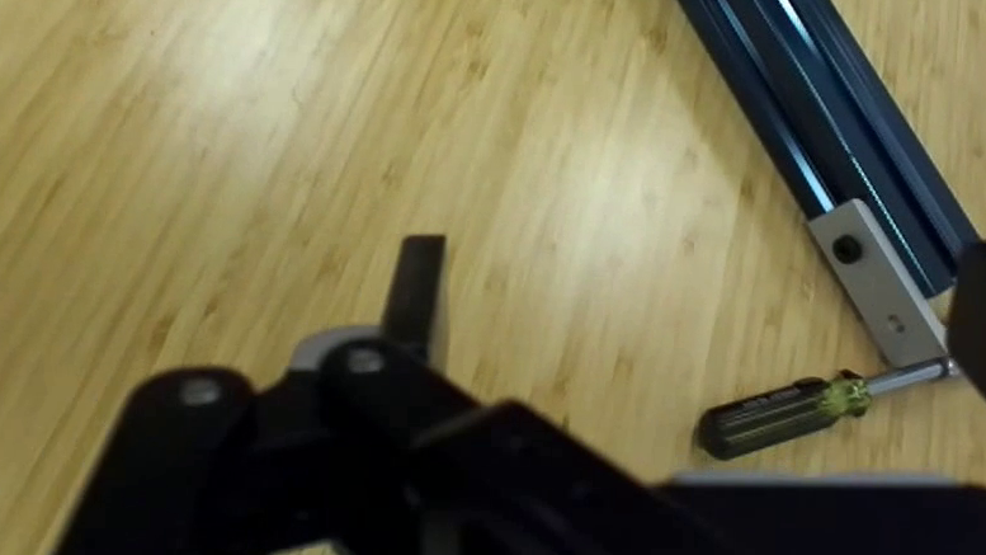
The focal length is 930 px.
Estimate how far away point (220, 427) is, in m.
0.101
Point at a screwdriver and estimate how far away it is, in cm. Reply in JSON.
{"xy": [793, 410], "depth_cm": 38.4}
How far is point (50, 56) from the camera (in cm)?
34.7
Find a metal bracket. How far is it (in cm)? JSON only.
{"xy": [883, 296], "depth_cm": 42.0}
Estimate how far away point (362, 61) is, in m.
0.396
